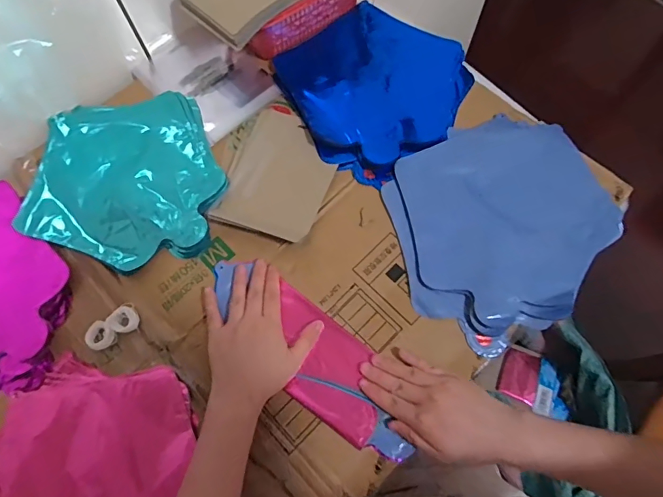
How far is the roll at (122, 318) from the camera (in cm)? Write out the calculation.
Endpoints: (110, 329), (136, 310)
Real size ≈ 3.4 cm
Apparent size = √((136 - 110)² + (329 - 310)²) = 32 px
Focal length ≈ 440 px
Distance from the camera = focal length · real size / apparent size = 440 · 3.4 / 32 = 46.8 cm
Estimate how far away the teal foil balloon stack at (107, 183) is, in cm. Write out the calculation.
Endpoints: (30, 184), (227, 184)
Real size ≈ 23.7 cm
Apparent size = 227 - 30 = 197 px
Distance from the camera = focal length · real size / apparent size = 440 · 23.7 / 197 = 52.9 cm
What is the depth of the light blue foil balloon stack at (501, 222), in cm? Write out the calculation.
Endpoints: (412, 306), (610, 196)
Real size ≈ 26.3 cm
Apparent size = √((610 - 412)² + (306 - 196)²) = 227 px
Distance from the camera = focal length · real size / apparent size = 440 · 26.3 / 227 = 51.0 cm
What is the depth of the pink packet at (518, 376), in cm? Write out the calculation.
Endpoints: (528, 351), (514, 399)
Real size ≈ 9.1 cm
Apparent size = √((528 - 514)² + (399 - 351)²) = 50 px
Distance from the camera = focal length · real size / apparent size = 440 · 9.1 / 50 = 80.1 cm
